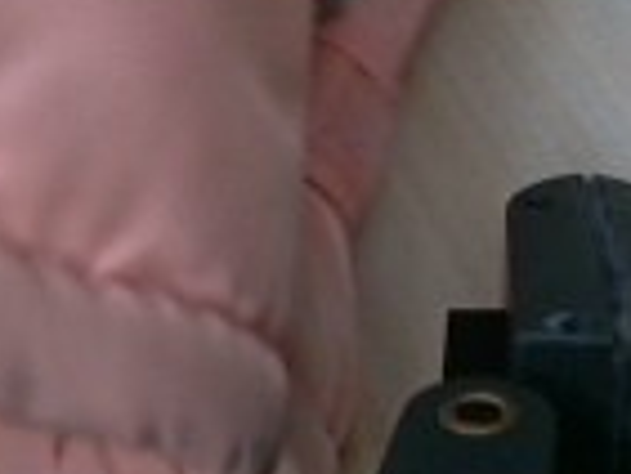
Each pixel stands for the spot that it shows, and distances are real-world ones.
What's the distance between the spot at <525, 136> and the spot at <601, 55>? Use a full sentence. The segment joining the spot at <525, 136> and the spot at <601, 55> has a length of 17 mm.
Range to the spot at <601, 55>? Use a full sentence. From the lens, the spot at <601, 55> is about 137 mm away.
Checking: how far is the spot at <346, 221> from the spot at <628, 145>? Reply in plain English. Straight-line distance, the spot at <346, 221> to the spot at <628, 145>: 41 mm.
